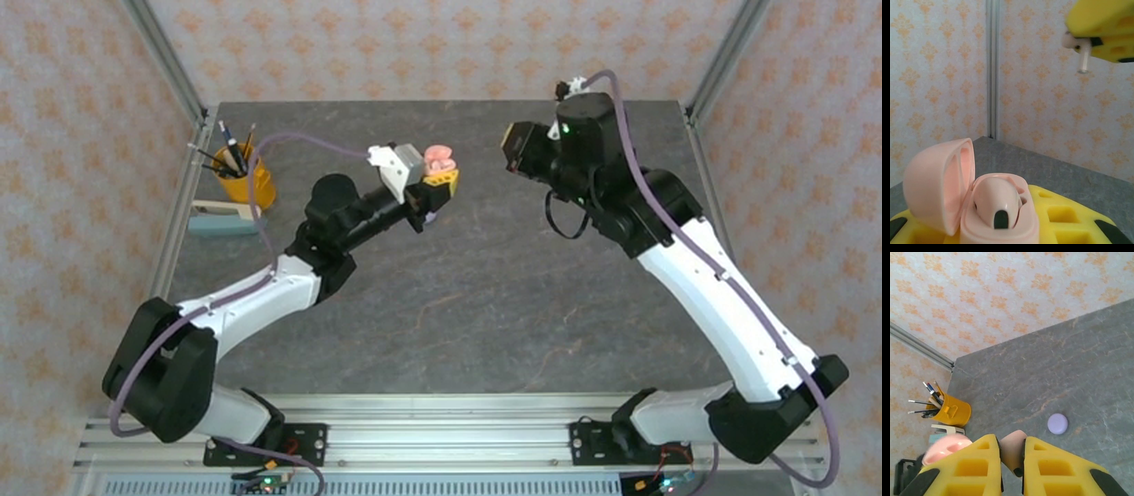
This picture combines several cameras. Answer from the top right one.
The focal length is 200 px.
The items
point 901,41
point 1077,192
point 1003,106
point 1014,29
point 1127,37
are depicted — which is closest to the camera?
point 1127,37

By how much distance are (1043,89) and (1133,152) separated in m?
0.34

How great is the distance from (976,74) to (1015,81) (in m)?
0.15

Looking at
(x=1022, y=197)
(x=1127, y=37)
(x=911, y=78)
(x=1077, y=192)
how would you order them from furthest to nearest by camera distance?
(x=1077, y=192), (x=911, y=78), (x=1127, y=37), (x=1022, y=197)

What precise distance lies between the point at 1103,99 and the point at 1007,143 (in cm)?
37.1

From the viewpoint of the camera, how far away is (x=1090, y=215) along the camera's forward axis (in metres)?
0.07

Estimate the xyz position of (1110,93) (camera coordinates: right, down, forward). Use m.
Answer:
(0.292, -0.084, 0.616)

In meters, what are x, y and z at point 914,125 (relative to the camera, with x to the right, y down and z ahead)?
(-0.278, 0.011, 0.547)

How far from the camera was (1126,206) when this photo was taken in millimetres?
511

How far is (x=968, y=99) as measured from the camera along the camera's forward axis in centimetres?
72.3

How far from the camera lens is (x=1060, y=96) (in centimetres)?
69.4

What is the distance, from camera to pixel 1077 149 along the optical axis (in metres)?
0.72

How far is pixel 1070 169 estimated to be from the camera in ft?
2.12

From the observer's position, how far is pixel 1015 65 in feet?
2.44

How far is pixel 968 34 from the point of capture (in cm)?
65.4

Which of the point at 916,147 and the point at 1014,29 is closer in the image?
the point at 916,147

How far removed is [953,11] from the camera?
0.58 meters

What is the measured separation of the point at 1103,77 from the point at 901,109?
1.899 ft

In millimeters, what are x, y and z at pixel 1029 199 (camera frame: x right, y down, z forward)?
(6, 27, 70)

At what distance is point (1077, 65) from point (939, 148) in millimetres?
648

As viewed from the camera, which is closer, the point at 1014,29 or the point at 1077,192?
the point at 1077,192

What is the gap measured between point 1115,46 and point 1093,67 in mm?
531
